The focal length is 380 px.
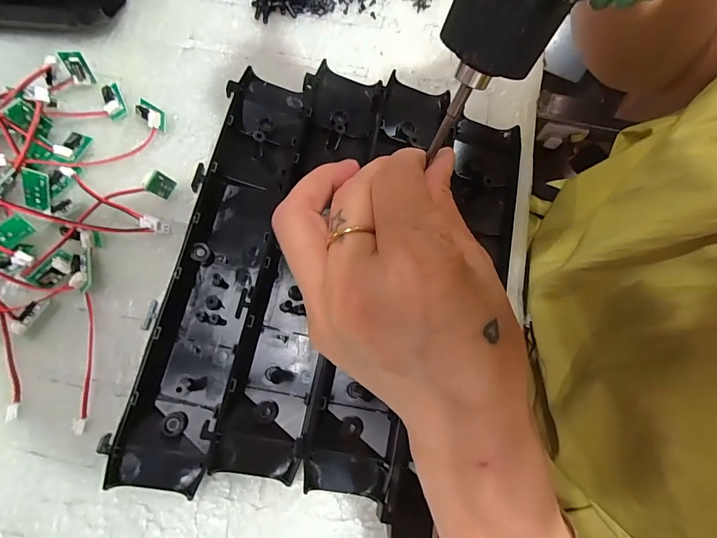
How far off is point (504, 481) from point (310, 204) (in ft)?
0.392

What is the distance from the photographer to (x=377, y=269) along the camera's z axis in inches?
4.47

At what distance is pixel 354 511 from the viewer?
223 mm

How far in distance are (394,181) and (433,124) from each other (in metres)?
0.184

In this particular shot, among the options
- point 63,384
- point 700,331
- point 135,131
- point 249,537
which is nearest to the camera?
point 700,331

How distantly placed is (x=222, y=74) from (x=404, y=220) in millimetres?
262

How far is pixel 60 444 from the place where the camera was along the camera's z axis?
0.749 ft

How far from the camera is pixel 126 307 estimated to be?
252 mm

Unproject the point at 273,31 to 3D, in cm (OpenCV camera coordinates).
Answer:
(-7.0, -19.5, 31.2)

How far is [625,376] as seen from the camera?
0.172 m

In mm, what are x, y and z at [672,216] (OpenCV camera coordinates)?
(124, -21, 150)

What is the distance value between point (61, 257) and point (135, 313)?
0.060 m

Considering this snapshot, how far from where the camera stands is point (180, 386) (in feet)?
0.768

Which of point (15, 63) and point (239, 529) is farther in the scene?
point (15, 63)

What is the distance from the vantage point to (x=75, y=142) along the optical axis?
0.892ft

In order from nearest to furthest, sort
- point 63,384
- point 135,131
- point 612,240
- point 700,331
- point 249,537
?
point 700,331 → point 612,240 → point 249,537 → point 63,384 → point 135,131

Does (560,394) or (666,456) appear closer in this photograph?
(666,456)

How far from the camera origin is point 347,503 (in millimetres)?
224

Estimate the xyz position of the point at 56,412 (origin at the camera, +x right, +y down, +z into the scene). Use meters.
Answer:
(-0.185, 0.088, 0.233)

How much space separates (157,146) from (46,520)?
245 mm

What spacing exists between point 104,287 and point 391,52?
27.7 cm

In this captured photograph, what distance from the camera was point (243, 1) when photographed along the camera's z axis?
320mm

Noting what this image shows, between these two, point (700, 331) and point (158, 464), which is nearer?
point (700, 331)
